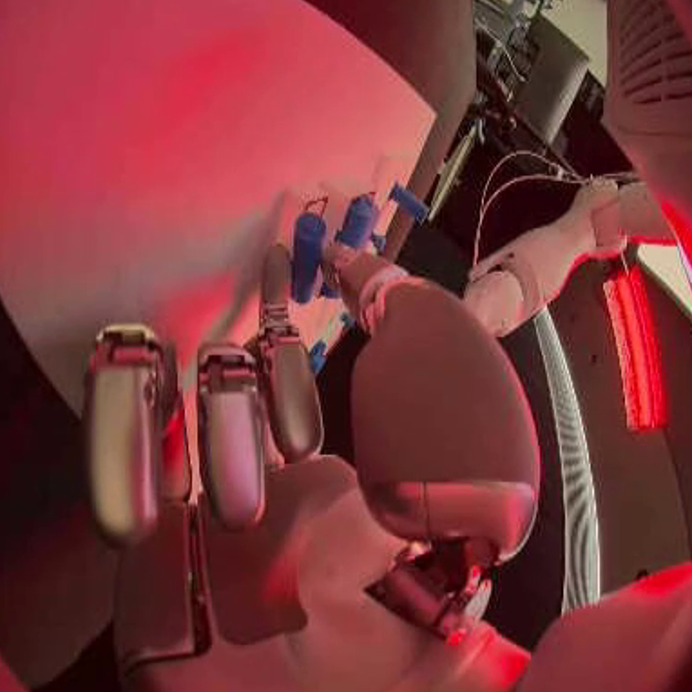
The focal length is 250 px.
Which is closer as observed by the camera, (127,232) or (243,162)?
(127,232)

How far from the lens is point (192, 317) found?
94mm

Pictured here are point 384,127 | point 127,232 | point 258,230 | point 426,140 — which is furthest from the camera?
point 426,140

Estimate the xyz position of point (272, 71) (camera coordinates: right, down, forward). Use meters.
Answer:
(-0.023, -0.074, 0.059)

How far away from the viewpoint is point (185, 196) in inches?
2.37

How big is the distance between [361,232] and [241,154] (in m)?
0.085

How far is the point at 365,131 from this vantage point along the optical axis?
133mm

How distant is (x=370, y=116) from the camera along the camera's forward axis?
128 mm

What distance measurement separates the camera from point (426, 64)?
151 mm

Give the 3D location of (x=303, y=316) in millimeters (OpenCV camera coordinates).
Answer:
(-40, -22, 226)

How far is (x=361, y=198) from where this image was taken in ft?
0.449

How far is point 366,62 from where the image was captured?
93mm

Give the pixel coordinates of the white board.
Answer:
[111,140]

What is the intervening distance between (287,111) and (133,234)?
6.7 cm

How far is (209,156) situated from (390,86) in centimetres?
13.6

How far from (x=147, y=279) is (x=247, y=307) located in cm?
6.8

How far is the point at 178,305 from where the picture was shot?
0.082m
